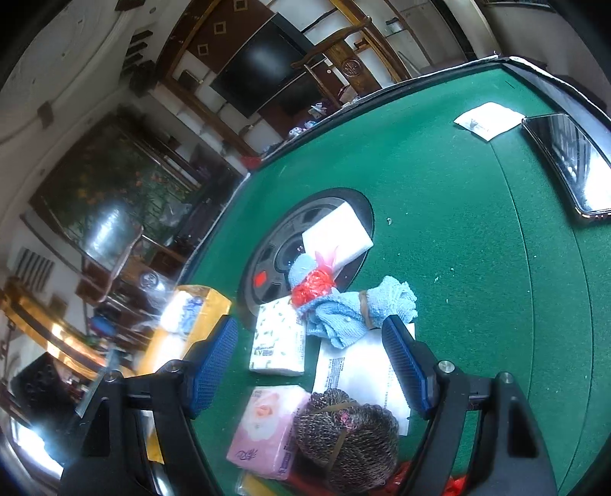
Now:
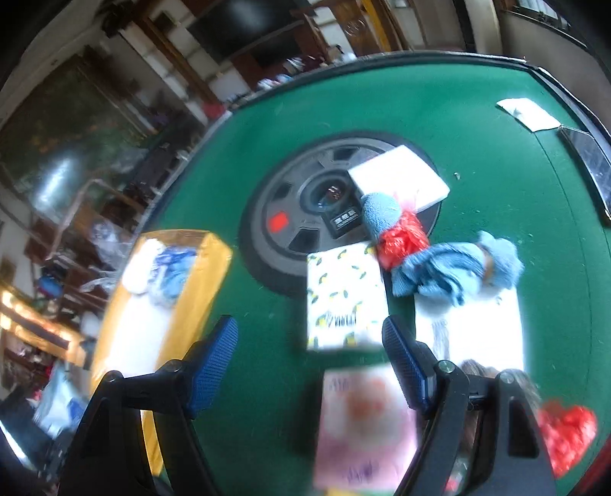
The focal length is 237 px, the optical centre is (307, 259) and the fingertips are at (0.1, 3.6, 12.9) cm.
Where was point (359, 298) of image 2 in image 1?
[277, 336]
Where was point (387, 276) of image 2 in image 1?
[304, 320]
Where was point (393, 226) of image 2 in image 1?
[300, 283]
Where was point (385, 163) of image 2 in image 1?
[326, 223]
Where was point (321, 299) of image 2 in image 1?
[259, 336]
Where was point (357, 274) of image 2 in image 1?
[280, 319]
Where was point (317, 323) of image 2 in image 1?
[254, 353]
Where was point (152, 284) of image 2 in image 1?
[180, 325]
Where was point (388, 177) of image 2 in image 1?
[325, 236]
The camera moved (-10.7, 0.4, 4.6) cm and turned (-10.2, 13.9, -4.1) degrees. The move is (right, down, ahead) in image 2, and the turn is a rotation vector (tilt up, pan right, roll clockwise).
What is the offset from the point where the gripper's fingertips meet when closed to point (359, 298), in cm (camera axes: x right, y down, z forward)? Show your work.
Same point in image 1: (277, 336)
Lens distortion: small
With the camera's turn undone = (277, 336) rotated by (10.2, -13.9, 4.1) degrees = (214, 290)
Parallax in x = 214 - 359 = -145 px
Pixels from centre = 214 - 307 = -93 px
Depth = (focal length * move right - pixels from centre * move ahead) / parallax = (237 * (-10.7) - (-93) * 4.6) / (-145) = (-2535.9 - (-427.8)) / (-145) = -2108.1 / (-145) = 14.5 cm
Right of the camera = (x - centre x) * depth / focal length = (359 - 307) * 14.5 / 237 = 3.2 cm
Down from the camera = (y - centre y) * depth / focal length = (298 - 259) * 14.5 / 237 = 2.4 cm
Offset = (right, down, depth) - fingertips = (3.2, 2.4, 14.5) - (0.1, 3.6, 12.9) = (3.1, -1.2, 1.6) cm
Between the fingers? no
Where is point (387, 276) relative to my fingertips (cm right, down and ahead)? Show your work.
Same point in image 1: (304, 320)
Lens distortion: small
With the camera's turn undone = (304, 320) rotated by (10.2, -13.9, 4.1) degrees = (243, 275)
Parallax in x = 243 - 387 = -144 px
Pixels from centre = 243 - 307 = -64 px
Depth = (focal length * move right - pixels from centre * move ahead) / parallax = (237 * (-10.7) - (-64) * 4.6) / (-144) = (-2535.9 - (-294.4)) / (-144) = -2241.5 / (-144) = 15.6 cm
Right of the camera: about 5.5 cm
Down from the camera: about 1.2 cm
Offset = (right, down, depth) - fingertips = (5.5, 1.2, 15.6) - (0.1, 3.6, 12.9) = (5.4, -2.4, 2.7) cm
Between the fingers? no
